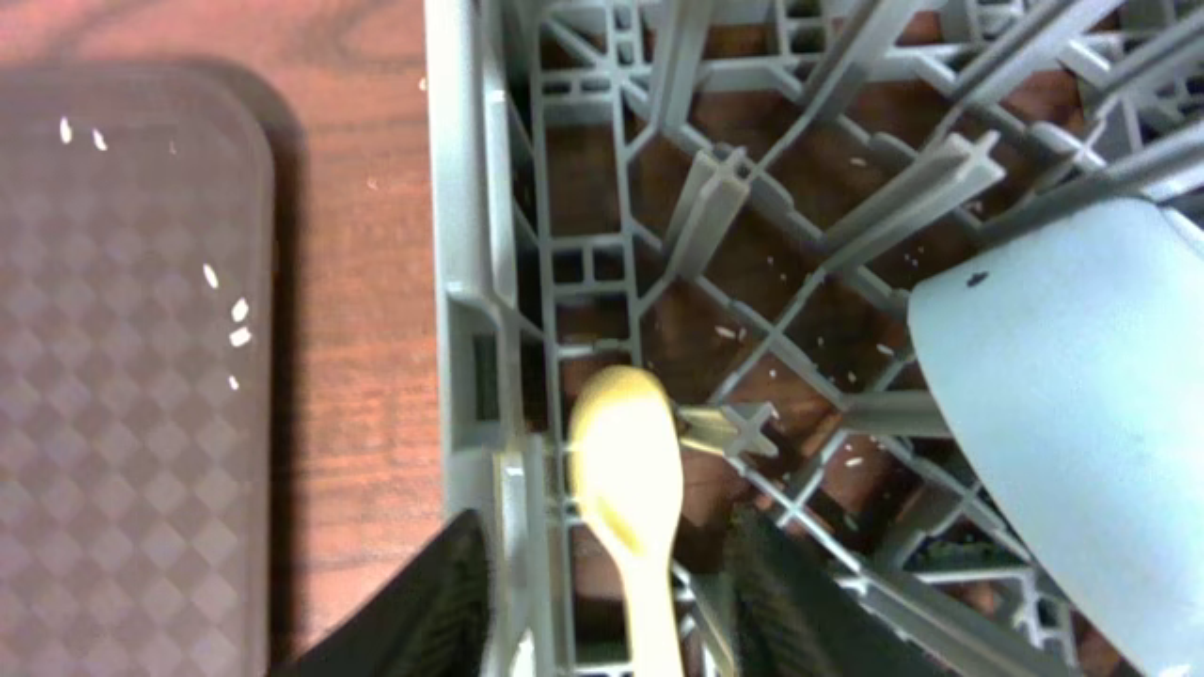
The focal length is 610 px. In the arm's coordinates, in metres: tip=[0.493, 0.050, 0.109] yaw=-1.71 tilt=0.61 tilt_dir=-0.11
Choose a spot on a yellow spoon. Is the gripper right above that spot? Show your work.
Yellow spoon: pixel (631, 469)
Going straight down, the gripper lands at: (602, 510)
Error right in the picture ≈ 0.008 m
Error up in the picture ≈ 0.011 m
Picture right, in the arm's axes = (cos(yaw), sin(yaw)) = (cos(-1.71), sin(-1.71)) = (-0.139, -0.990)
Picture up, in the arm's axes = (-sin(yaw), cos(yaw)) = (0.990, -0.139)
Move = error right × picture right + error up × picture up = 0.008 × (-0.139, -0.990) + 0.011 × (0.990, -0.139) = (0.010, -0.009) m
Goal = tip + move = (0.493, 0.050) + (0.010, -0.009) = (0.503, 0.041) m
Length of the move = √(0.010² + (-0.009)²) = 0.013 m
Lined up (within 0.02 m)? 0.013 < 0.02, so yes
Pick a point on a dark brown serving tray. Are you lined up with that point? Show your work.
Dark brown serving tray: pixel (113, 339)
Going straight down, the gripper lands at: (602, 510)
Error right in the picture ≈ -0.175 m
Error up in the picture ≈ 0.054 m
Picture right, in the arm's axes = (cos(yaw), sin(yaw)) = (cos(-1.71), sin(-1.71)) = (-0.139, -0.990)
Picture up, in the arm's axes = (-sin(yaw), cos(yaw)) = (0.990, -0.139)
Move = error right × picture right + error up × picture up = -0.175 × (-0.139, -0.990) + 0.054 × (0.990, -0.139) = (0.078, 0.166) m
Goal = tip + move = (0.493, 0.050) + (0.078, 0.166) = (0.571, 0.216) m
Length of the move = √(0.078² + 0.166²) = 0.183 m
Lined up (within 0.02 m)? 0.183 ≥ 0.02, so no
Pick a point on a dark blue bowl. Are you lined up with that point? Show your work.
Dark blue bowl: pixel (1090, 393)
Going straight down, the gripper lands at: (602, 510)
Error right in the picture ≈ 0.090 m
Error up in the picture ≈ 0.027 m
Picture right, in the arm's axes = (cos(yaw), sin(yaw)) = (cos(-1.71), sin(-1.71)) = (-0.139, -0.990)
Picture up, in the arm's axes = (-sin(yaw), cos(yaw)) = (0.990, -0.139)
Move = error right × picture right + error up × picture up = 0.090 × (-0.139, -0.990) + 0.027 × (0.990, -0.139) = (0.014, -0.093) m
Goal = tip + move = (0.493, 0.050) + (0.014, -0.093) = (0.507, -0.043) m
Length of the move = √(0.014² + (-0.093)²) = 0.094 m
Lined up (within 0.02 m)? 0.094 ≥ 0.02, so no
